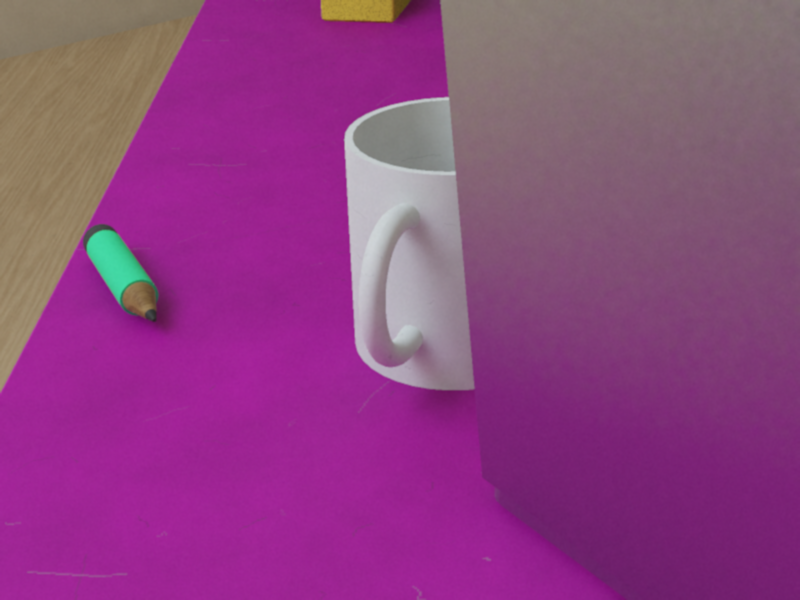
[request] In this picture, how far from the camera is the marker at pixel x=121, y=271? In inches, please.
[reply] 23.0 in
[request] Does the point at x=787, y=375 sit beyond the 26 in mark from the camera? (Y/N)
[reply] N
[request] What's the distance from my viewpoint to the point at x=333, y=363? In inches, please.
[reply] 21.2 in
